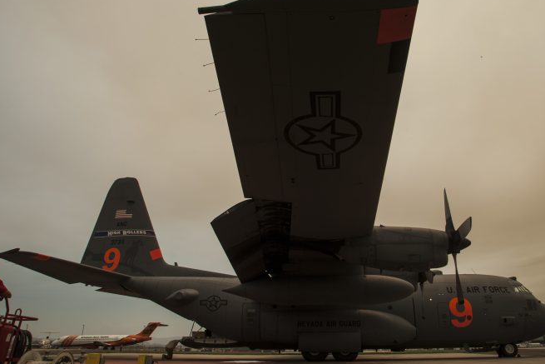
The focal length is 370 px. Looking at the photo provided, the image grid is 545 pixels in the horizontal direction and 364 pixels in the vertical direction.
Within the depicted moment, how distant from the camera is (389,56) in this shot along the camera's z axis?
404cm

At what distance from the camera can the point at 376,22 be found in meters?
3.70

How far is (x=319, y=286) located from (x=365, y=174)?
16.8 feet

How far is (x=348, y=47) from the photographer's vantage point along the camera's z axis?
4.01 m

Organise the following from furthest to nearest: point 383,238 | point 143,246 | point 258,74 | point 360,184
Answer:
point 143,246 > point 383,238 > point 360,184 > point 258,74

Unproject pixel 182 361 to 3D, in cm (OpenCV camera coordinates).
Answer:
(-375, 760, 1583)

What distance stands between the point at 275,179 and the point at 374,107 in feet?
7.49

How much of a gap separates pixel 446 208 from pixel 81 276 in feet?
42.2

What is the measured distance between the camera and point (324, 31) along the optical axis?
3.83 m

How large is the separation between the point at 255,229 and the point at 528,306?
14893 millimetres

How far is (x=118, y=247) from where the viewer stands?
17426 millimetres

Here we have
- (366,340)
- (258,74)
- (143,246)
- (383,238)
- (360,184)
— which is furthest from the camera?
(143,246)

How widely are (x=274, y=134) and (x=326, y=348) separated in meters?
11.8

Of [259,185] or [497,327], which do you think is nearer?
[259,185]

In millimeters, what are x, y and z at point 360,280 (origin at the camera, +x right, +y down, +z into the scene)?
(2477, 2733, 10047)

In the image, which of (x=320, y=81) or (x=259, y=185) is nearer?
(x=320, y=81)

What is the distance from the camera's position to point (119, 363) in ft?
48.7

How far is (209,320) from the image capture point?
606 inches

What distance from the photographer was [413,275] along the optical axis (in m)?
10.4

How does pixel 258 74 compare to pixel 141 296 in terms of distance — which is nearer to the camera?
pixel 258 74

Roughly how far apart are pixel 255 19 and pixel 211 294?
44.8 ft

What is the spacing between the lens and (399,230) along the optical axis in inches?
342

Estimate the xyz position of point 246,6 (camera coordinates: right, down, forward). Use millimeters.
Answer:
(-243, -1731, 3664)
